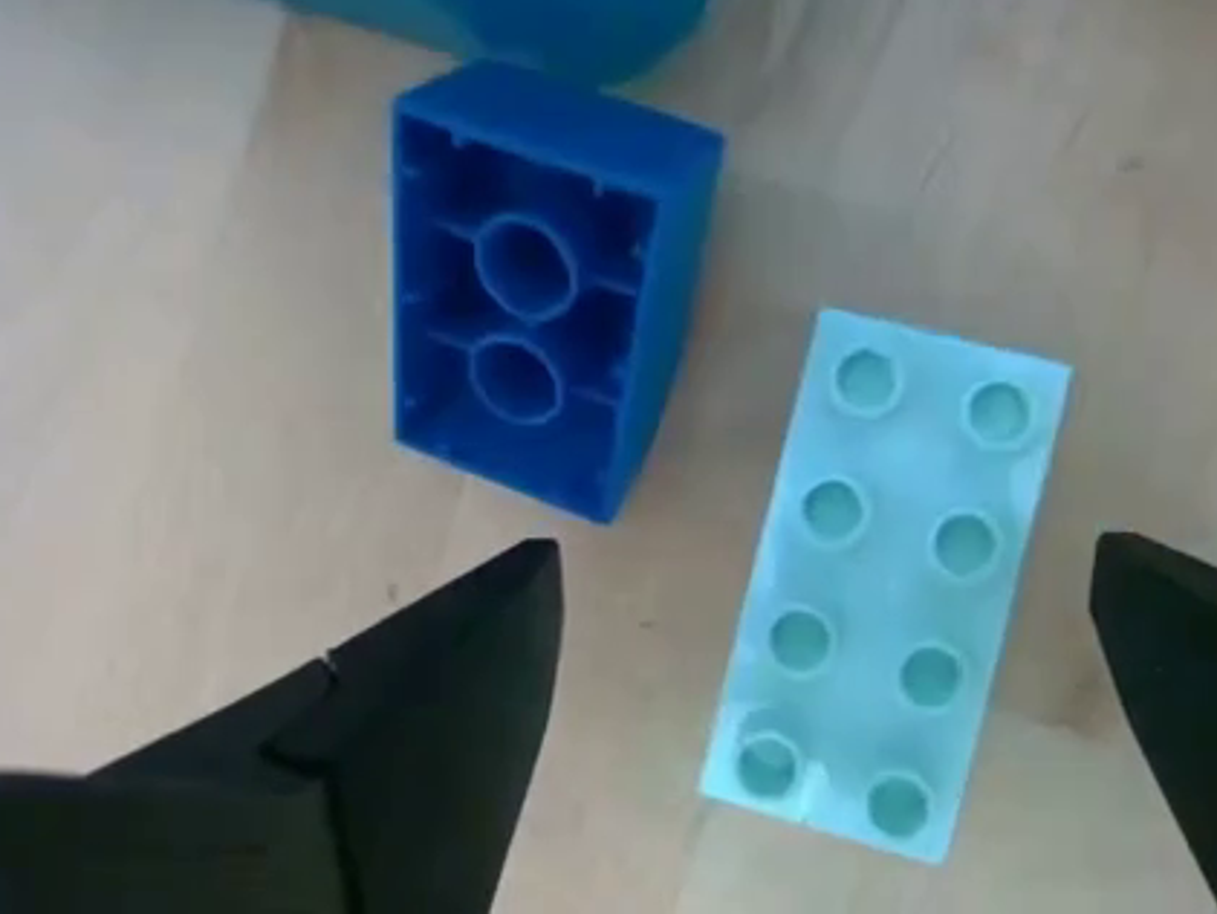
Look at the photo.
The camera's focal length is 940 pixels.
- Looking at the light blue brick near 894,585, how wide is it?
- about 31 millimetres
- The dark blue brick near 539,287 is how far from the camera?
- about 108 millimetres
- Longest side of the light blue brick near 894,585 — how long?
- about 61 millimetres
